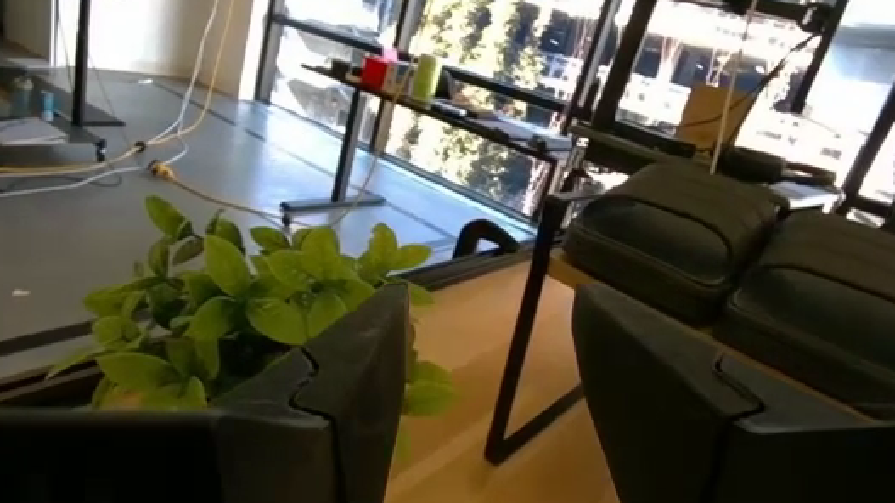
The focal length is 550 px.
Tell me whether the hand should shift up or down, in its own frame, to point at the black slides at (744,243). Down
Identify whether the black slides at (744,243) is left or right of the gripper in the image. Right
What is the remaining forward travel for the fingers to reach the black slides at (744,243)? Around 7 inches
